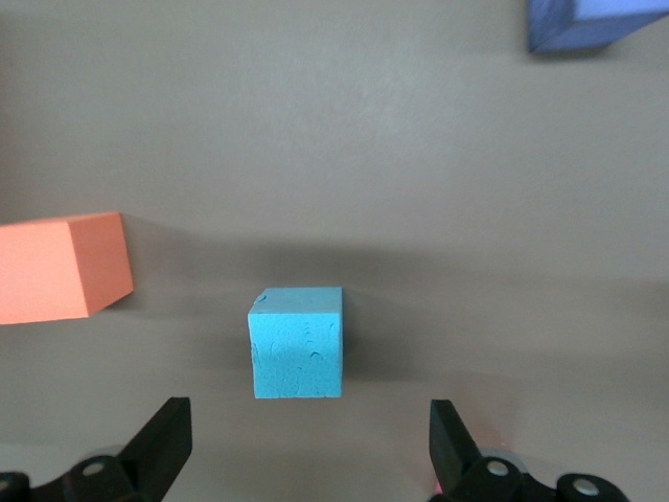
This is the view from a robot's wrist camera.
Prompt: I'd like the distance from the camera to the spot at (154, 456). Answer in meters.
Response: 0.120 meters

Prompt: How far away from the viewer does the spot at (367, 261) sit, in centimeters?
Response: 30.9 centimeters

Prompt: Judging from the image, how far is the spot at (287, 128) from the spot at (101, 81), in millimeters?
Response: 136 millimeters

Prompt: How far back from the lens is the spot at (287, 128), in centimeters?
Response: 29.0 centimeters

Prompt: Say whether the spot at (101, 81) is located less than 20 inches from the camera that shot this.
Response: yes

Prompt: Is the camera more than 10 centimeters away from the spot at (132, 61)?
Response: yes

